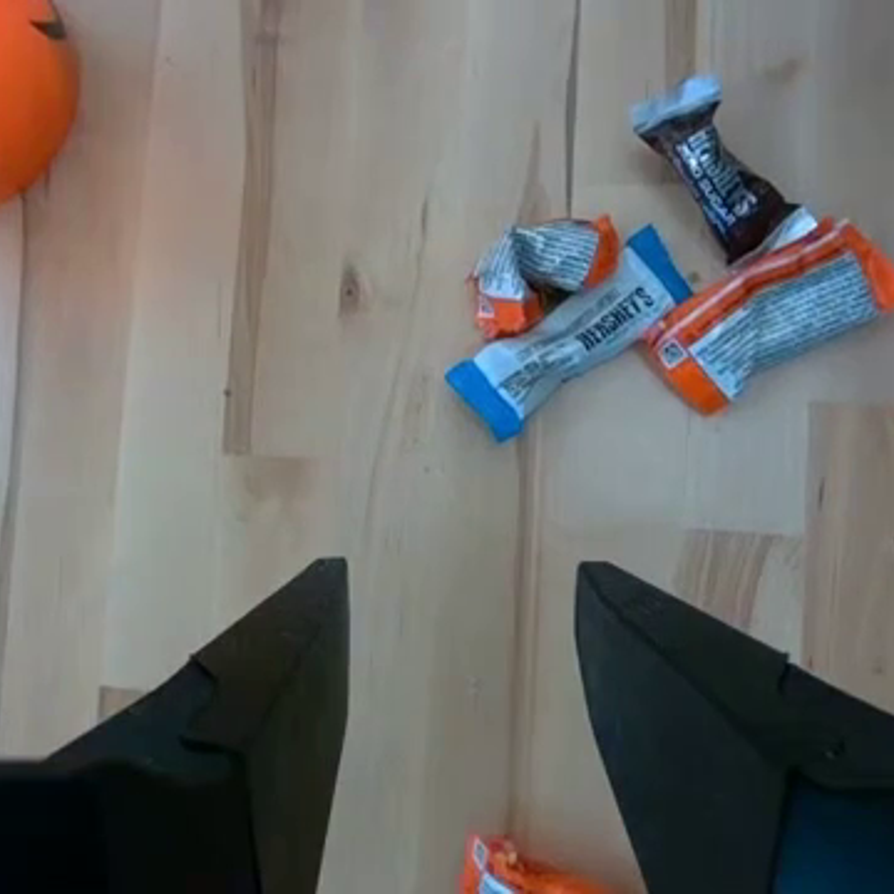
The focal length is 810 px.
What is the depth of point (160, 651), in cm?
31.9
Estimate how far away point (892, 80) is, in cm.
29.0
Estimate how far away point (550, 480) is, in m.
0.299
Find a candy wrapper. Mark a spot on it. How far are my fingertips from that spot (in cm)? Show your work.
Where the fingertips would meet: pixel (466, 595), depth ~ 11.0 cm
Candy wrapper: pixel (823, 286), depth ~ 27.5 cm
Ahead = object depth - fingertip depth = 27.5 - 11.0 = 16.5 cm
Right of the fingertips ~ 13.8 cm
Down from the fingertips ~ -7.7 cm
Distance = sqrt(ahead**2 + right**2 + down**2) = sqrt(16.5**2 + 13.8**2 + (-7.7)**2) = 22.8 cm
